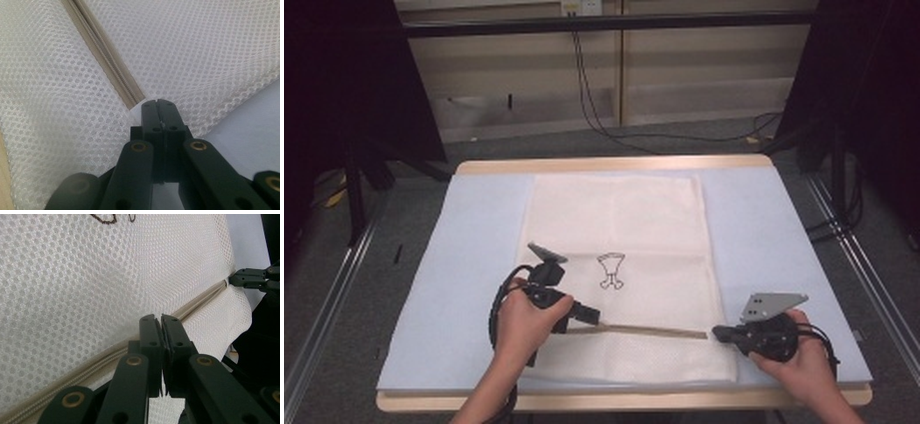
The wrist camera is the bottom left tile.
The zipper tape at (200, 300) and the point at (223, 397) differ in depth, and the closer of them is the point at (223, 397).
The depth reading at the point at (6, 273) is 9 centimeters.
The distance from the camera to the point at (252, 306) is 32 centimeters.
